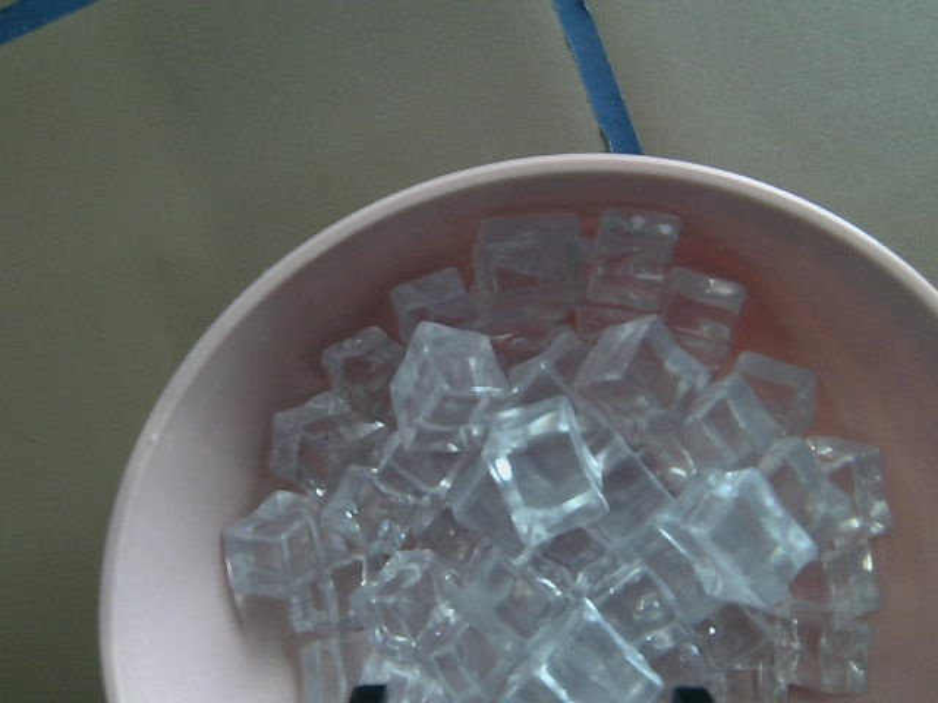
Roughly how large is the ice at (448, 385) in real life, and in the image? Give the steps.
True size ~ 3.1 cm
Opposite edges: (420, 447), (473, 331)
Size in pixels = sqrt((473 - 420)**2 + (447 - 331)**2) = 128 px
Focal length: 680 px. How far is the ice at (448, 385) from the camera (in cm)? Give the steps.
Distance = focal length * true size / size in pixels = 680 * 3.1 / 128 = 16.5 cm
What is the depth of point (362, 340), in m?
0.190
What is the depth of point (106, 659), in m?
0.142
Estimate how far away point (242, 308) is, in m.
0.133
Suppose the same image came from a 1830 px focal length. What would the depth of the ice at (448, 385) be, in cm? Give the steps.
Distance = focal length * true size / size in pixels = 1830 * 3.1 / 128 = 44.3 cm
